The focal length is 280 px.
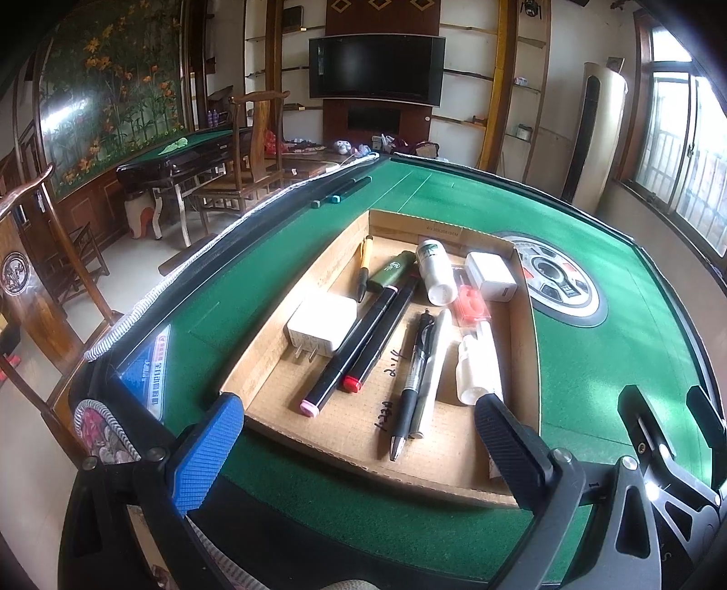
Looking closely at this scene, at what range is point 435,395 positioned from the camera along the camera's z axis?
0.204 m

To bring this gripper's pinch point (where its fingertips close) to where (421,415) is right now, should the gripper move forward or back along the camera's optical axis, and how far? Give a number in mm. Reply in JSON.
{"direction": "forward", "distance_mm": 50}

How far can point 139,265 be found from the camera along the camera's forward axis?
159.4 centimetres

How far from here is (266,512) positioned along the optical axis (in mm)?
137

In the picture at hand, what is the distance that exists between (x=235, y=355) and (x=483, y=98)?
2.590m

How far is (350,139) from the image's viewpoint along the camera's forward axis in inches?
93.19

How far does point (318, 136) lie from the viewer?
245.5 cm

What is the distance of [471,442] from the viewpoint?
0.176m

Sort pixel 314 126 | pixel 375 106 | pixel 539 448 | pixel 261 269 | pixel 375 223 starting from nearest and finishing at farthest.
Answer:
pixel 539 448
pixel 261 269
pixel 375 223
pixel 375 106
pixel 314 126

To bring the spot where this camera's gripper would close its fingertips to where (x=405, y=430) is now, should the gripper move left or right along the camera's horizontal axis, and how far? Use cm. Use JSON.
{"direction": "right", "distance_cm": 3.2}

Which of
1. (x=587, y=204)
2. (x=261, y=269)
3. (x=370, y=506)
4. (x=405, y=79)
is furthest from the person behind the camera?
(x=405, y=79)

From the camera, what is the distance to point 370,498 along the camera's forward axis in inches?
5.97

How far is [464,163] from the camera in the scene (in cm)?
213.9

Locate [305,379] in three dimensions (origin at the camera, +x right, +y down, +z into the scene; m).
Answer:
(-0.042, 0.051, 0.212)

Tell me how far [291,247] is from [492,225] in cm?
35.1

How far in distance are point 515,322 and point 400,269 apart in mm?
136

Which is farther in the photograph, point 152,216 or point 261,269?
point 152,216

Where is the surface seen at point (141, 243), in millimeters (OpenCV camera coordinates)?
(-1854, -598, 1806)

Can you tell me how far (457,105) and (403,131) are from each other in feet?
1.873

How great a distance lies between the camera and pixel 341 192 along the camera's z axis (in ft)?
1.569

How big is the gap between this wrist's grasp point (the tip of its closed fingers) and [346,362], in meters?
0.078

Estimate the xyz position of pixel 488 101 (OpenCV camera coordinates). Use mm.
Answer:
(1085, -1775, 1646)

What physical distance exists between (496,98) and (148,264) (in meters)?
2.998

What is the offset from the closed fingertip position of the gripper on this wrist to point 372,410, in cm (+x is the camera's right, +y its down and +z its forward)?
(1.0, 3.6, 6.4)

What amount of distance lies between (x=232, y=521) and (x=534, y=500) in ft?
0.549

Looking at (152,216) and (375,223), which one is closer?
(375,223)

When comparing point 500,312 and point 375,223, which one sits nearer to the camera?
point 500,312
